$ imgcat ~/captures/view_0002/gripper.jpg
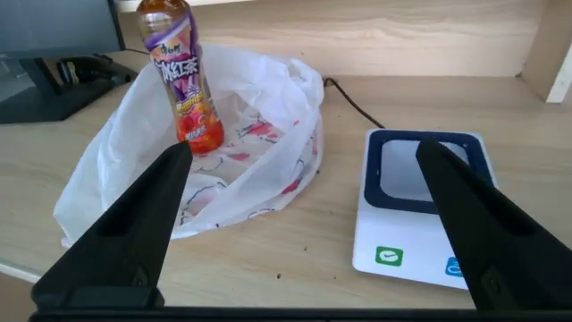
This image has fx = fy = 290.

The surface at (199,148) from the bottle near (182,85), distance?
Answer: The surface at (199,148) and the bottle near (182,85) sit about 9.2 cm from each other.
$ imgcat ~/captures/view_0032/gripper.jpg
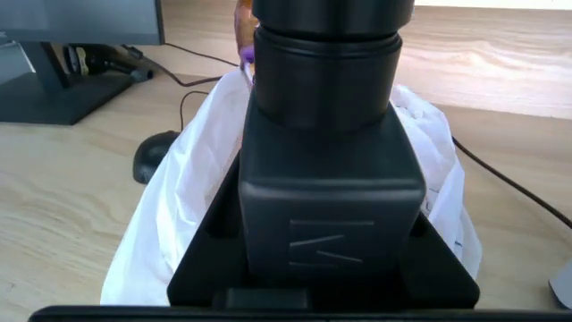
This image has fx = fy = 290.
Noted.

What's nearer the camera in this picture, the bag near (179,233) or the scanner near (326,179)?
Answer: Of the bag near (179,233) and the scanner near (326,179), the shallower in depth is the scanner.
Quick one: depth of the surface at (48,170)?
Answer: The surface at (48,170) sits 37.1 cm from the camera.
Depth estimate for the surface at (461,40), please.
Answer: The estimated depth of the surface at (461,40) from the camera is 44.2 cm.
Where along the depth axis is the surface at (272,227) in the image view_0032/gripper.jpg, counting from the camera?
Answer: The range from the camera to the surface at (272,227) in the image view_0032/gripper.jpg is 6.2 cm.
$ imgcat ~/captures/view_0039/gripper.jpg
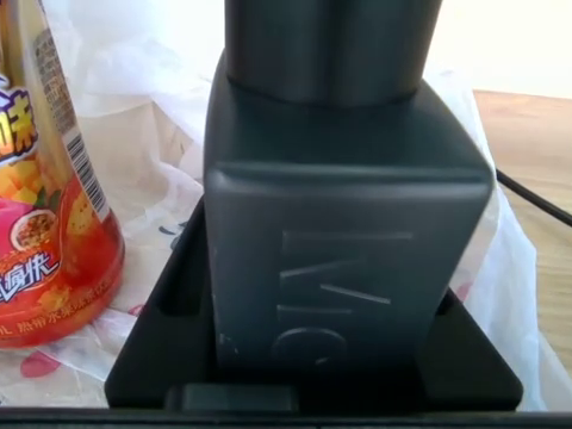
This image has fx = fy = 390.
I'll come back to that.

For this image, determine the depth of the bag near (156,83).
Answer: Looking through the camera, the bag near (156,83) is about 20.3 cm away.
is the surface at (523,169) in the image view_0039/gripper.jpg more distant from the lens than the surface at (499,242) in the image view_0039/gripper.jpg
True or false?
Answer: True.
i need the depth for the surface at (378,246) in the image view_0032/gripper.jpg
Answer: The image puts the surface at (378,246) in the image view_0032/gripper.jpg at a depth of 6.5 cm.
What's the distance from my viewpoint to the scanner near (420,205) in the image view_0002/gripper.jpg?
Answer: The distance between the lens and the scanner near (420,205) in the image view_0002/gripper.jpg is 21.0 cm.
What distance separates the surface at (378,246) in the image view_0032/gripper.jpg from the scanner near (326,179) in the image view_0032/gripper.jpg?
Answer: Straight-line distance, the surface at (378,246) in the image view_0032/gripper.jpg to the scanner near (326,179) in the image view_0032/gripper.jpg: 2.1 cm.
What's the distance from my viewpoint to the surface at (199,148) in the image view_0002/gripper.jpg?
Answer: The surface at (199,148) in the image view_0002/gripper.jpg has a depth from the camera of 41.7 cm.
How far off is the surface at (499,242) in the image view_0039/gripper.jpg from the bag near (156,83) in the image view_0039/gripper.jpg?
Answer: The real-world distance between the bag near (156,83) in the image view_0039/gripper.jpg and the surface at (499,242) in the image view_0039/gripper.jpg is approximately 17.3 cm.
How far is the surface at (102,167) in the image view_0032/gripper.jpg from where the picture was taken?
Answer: The distance between the lens and the surface at (102,167) in the image view_0032/gripper.jpg is 37.5 cm.
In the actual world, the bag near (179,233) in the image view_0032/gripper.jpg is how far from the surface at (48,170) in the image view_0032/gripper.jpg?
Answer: The surface at (48,170) in the image view_0032/gripper.jpg lies at a distance from the bag near (179,233) in the image view_0032/gripper.jpg of about 27.4 cm.
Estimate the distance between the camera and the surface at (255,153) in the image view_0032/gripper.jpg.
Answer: The surface at (255,153) in the image view_0032/gripper.jpg sits 6.2 cm from the camera.
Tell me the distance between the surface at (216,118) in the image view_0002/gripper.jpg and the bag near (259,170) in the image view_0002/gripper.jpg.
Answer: The vector from the surface at (216,118) in the image view_0002/gripper.jpg to the bag near (259,170) in the image view_0002/gripper.jpg has a length of 14.2 cm.
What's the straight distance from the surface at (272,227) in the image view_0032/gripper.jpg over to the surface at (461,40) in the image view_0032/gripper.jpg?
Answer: Straight-line distance, the surface at (272,227) in the image view_0032/gripper.jpg to the surface at (461,40) in the image view_0032/gripper.jpg: 50.6 cm.
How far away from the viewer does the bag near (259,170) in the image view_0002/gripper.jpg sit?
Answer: The bag near (259,170) in the image view_0002/gripper.jpg is at a depth of 31.4 cm.
